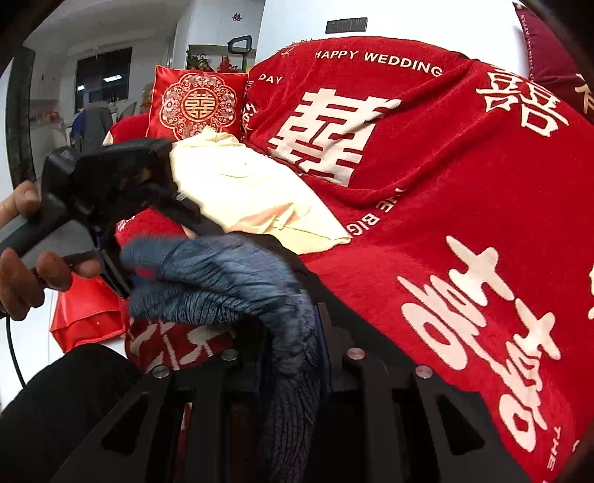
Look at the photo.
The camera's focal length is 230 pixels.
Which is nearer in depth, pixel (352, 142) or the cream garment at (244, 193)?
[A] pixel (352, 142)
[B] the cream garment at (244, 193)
[B]
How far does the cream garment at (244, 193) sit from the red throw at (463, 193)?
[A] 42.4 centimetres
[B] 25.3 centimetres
[A]
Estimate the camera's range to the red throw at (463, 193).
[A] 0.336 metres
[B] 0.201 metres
[A]
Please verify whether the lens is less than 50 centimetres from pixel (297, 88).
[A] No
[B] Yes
[A]
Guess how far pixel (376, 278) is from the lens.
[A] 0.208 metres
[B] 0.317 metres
[B]
